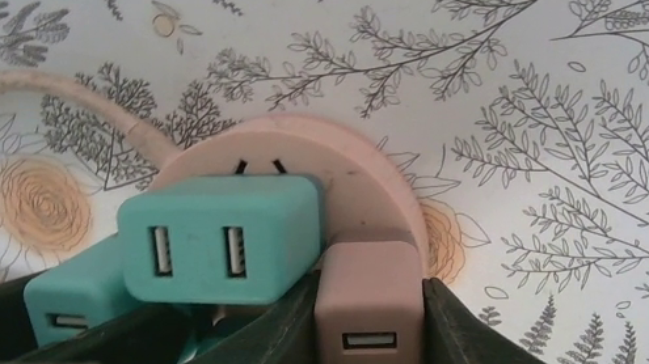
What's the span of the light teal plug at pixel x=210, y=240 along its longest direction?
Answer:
about 0.050 m
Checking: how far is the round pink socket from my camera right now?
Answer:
about 0.156 m
